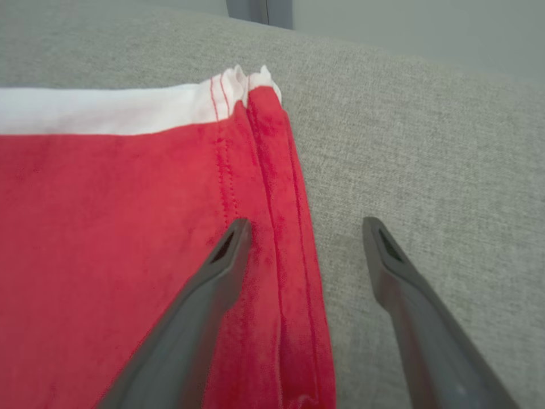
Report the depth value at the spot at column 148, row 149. 131 millimeters
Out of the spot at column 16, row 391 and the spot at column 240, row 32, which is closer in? The spot at column 16, row 391
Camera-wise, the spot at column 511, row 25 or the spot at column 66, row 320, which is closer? The spot at column 66, row 320
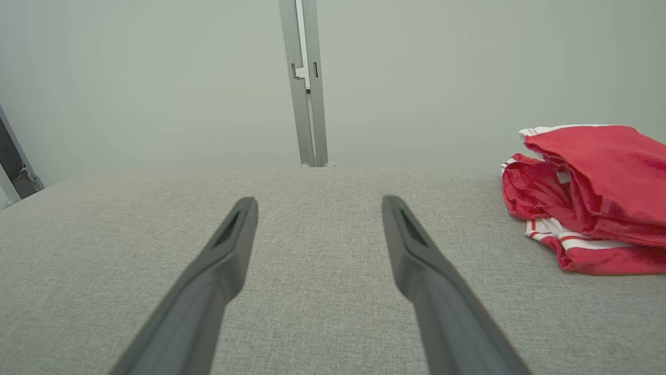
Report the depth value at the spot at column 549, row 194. 358 millimeters
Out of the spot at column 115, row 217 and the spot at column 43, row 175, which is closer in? The spot at column 115, row 217
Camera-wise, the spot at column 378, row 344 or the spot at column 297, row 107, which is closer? The spot at column 378, row 344
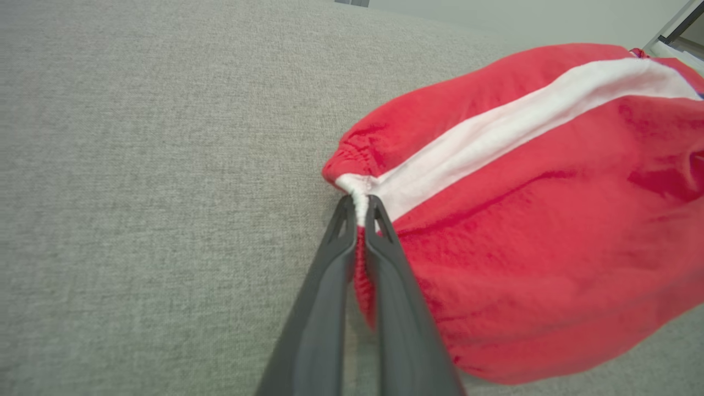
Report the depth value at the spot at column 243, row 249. 110 millimeters
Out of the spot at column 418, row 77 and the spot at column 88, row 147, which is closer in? The spot at column 88, row 147
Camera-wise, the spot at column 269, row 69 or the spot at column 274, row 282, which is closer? The spot at column 274, row 282
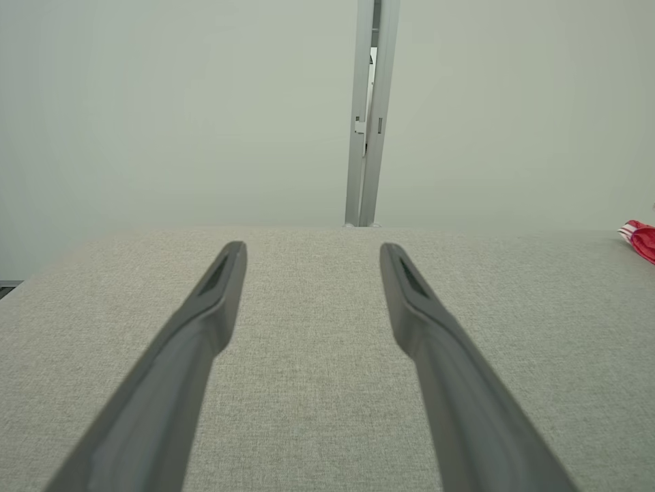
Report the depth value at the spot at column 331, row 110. 744 millimeters
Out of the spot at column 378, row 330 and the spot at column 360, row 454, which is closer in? The spot at column 360, row 454
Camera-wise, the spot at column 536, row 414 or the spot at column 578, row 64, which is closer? The spot at column 536, row 414
